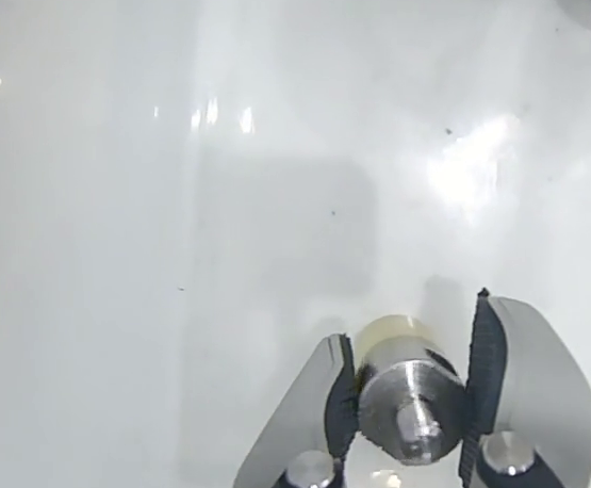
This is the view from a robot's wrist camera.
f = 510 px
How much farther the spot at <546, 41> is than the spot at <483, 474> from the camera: 58 millimeters.
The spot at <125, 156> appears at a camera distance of 157 millimeters.
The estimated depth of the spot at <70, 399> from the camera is 168 millimeters.
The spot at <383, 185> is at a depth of 146 millimeters.
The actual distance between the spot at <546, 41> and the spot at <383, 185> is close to 59 millimeters.
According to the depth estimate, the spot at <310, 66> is 147 millimeters from the camera.
